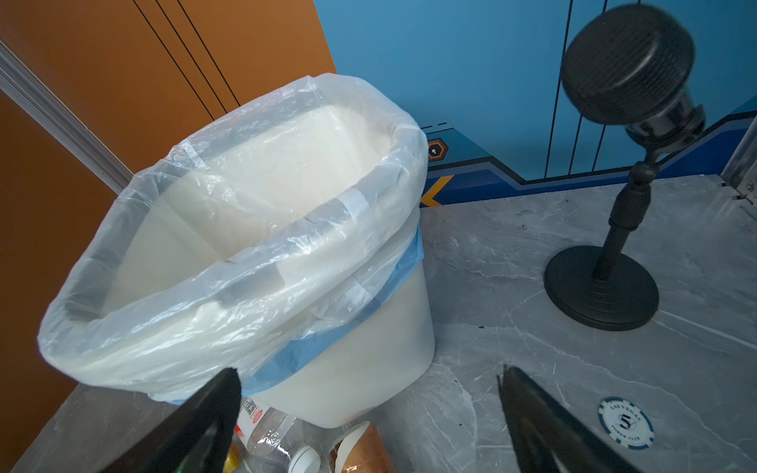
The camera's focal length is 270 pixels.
- How far away along the pointing direction is the bin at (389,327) from the gripper fingertips? (in inches)
- 4.2 inches
- What depth would a depth sensor at the camera report for the black round-based stand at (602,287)? (in inches)
- 13.0 inches
- Does the end effector need a leftward or rightward shift to align with the poker chip?
- Right
- Relative to my gripper, is the bin on the left or the right?
- Right
- how much further forward from the gripper tips to the poker chip
(in inches)
- 3.4 inches
- distance left right from fingers to the black round-based stand? (in inches)
- 11.6 inches to the right
- quick one: wrist camera frame, up or down for the fingers to point at the poker chip
- Down
